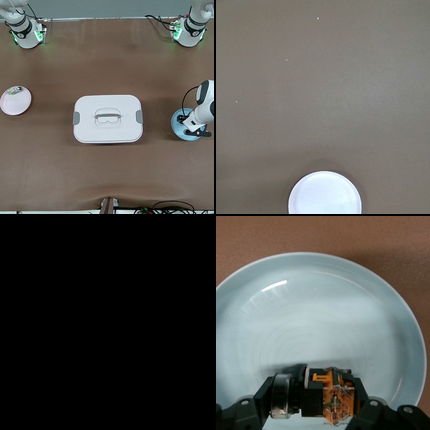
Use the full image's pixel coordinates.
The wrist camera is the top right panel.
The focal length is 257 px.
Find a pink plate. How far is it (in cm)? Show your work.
Position in the image: (321, 199)
Endpoints: (288, 206), (361, 206)
Size in the image = 361 - 288 = 73 px
Physical size: about 18.4 cm
Distance = focal length * physical size / size in the image = 257 * 18.4 / 73 = 64.8 cm
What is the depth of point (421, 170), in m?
0.636
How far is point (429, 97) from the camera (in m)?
0.626
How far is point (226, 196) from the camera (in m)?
0.672
